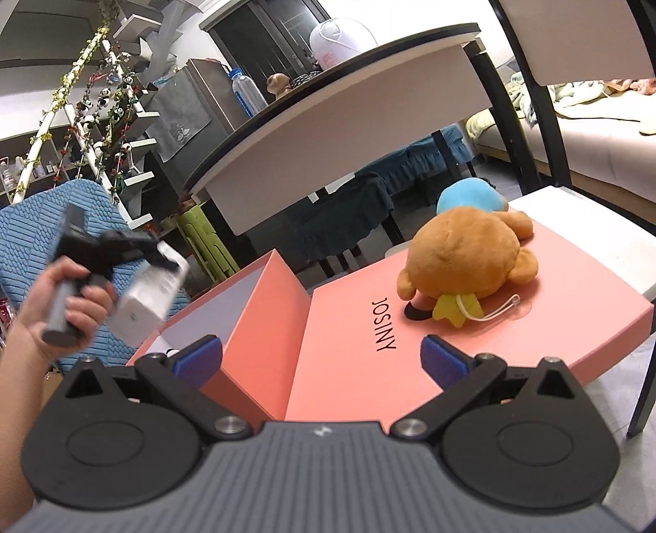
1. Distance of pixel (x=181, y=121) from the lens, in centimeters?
about 181.7 cm
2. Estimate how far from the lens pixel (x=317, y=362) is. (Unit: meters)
about 0.317 m
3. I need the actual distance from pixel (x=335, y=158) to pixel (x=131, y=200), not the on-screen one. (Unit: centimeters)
about 154.3 cm
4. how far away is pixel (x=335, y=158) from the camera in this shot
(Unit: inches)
about 24.3 in
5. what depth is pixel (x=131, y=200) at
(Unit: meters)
about 1.587 m
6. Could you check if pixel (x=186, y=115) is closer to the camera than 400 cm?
yes
